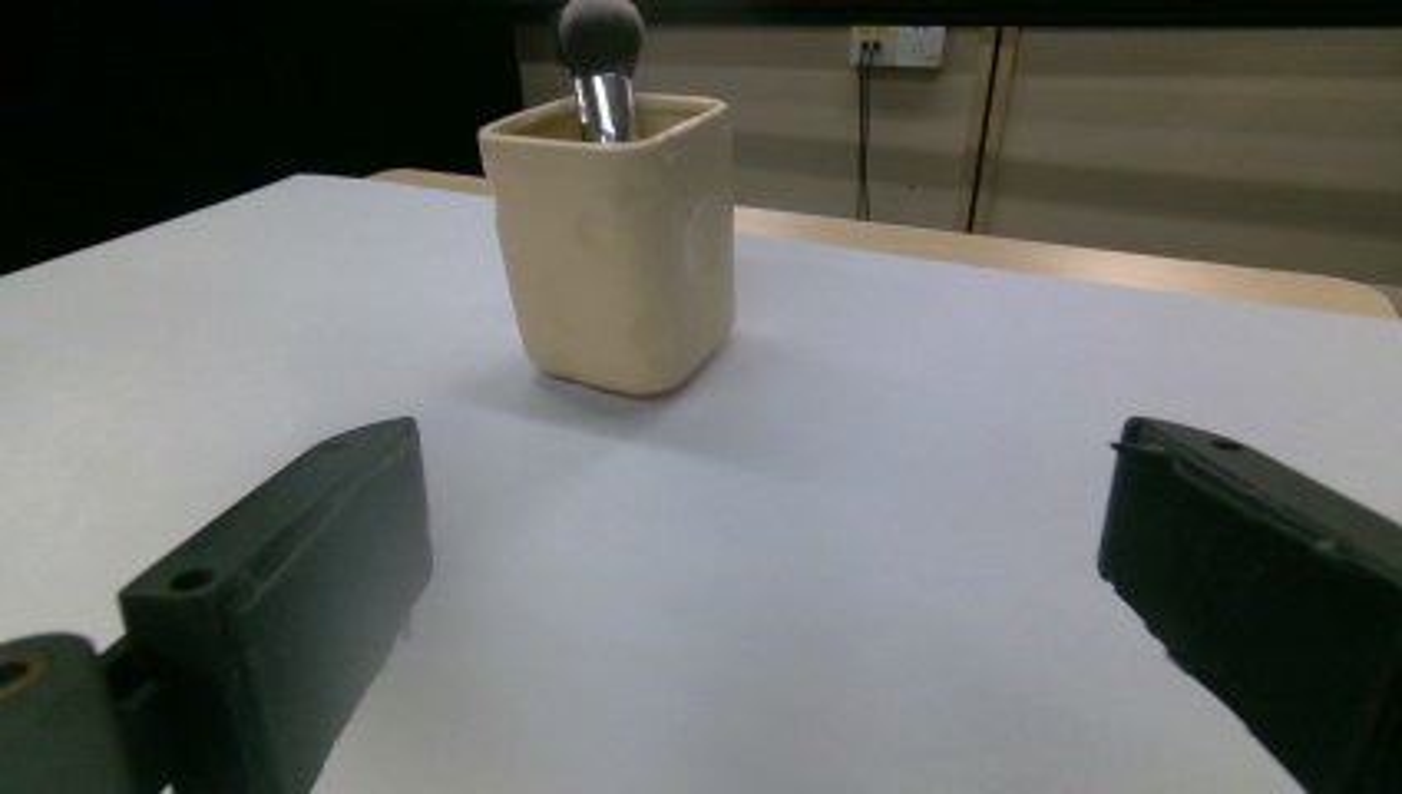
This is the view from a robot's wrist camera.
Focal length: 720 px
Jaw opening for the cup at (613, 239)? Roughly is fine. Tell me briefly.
In reality, the cup at (613, 239) is 0.10 m wide.
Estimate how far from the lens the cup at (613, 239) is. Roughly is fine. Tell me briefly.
The cup at (613, 239) sits 0.26 m from the camera.
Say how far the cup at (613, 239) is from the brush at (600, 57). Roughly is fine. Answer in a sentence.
The actual distance between the cup at (613, 239) and the brush at (600, 57) is close to 0.09 m.
